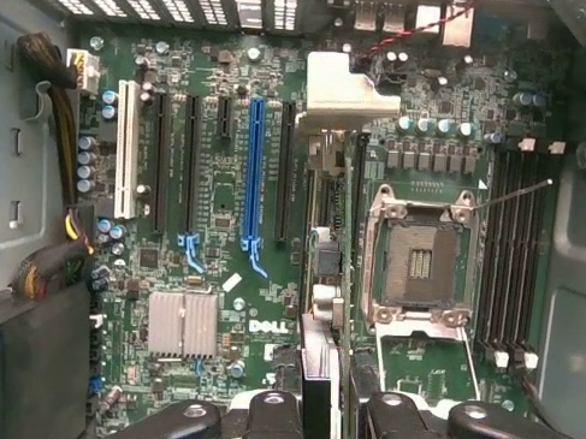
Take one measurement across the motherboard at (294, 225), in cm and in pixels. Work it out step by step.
Real size ≈ 30.6 cm
Endpoints: (97, 230), (552, 219)
Size in the image = sqrt((552 - 97)^2 + (230 - 219)^2) = 455 px
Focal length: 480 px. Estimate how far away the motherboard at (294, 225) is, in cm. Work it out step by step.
Distance from the camera = focal length * real size / size in the image = 480 * 30.6 / 455 = 32.3 cm
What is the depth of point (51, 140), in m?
0.29
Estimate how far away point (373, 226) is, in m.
0.32
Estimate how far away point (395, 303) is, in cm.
32.3
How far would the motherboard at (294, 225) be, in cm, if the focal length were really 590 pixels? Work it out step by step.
Distance from the camera = focal length * real size / size in the image = 590 * 30.6 / 455 = 39.7 cm
